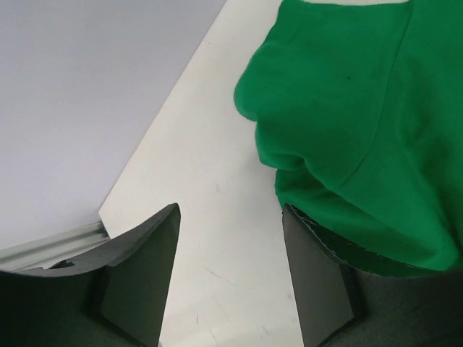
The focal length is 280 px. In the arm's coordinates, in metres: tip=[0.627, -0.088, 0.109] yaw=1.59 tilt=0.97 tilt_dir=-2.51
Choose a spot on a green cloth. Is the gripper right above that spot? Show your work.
Green cloth: pixel (347, 108)
Going straight down, the gripper lands at: (296, 190)
Error right in the picture ≈ 0.043 m
Error up in the picture ≈ 0.053 m
Picture right, in the arm's axes = (cos(yaw), sin(yaw)) = (cos(1.59), sin(1.59)) = (-0.019, 1.000)
Picture up, in the arm's axes = (-sin(yaw), cos(yaw)) = (-1.000, -0.019)
Move = error right × picture right + error up × picture up = 0.043 × (-0.019, 1.000) + 0.053 × (-1.000, -0.019) = (-0.054, 0.042) m
Target = tip + move = (0.627, -0.088) + (-0.054, 0.042) = (0.573, -0.046) m
Distance to move = √((-0.054)² + 0.042²) = 0.068 m
Lined up (within 0.02 m)? 0.068 ≥ 0.02, so no
